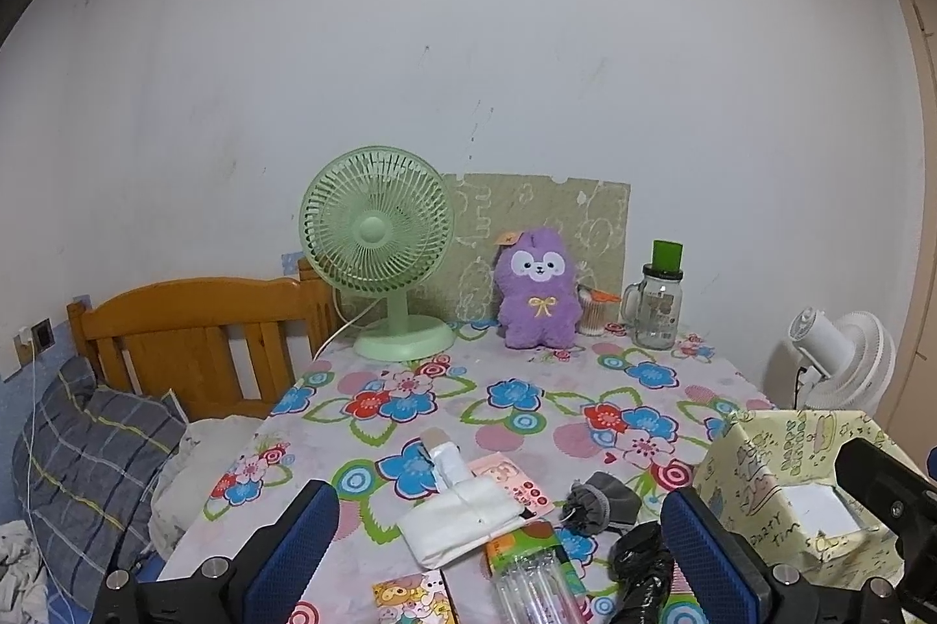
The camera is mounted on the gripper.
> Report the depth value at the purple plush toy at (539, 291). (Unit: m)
0.636 metres
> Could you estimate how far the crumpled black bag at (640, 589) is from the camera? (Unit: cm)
21.3 centimetres
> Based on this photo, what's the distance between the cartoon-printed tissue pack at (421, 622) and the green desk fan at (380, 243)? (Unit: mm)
438 millimetres
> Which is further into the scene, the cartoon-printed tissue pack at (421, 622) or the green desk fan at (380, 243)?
The green desk fan
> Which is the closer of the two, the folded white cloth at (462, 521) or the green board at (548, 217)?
The folded white cloth
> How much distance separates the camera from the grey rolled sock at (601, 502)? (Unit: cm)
29.3 centimetres
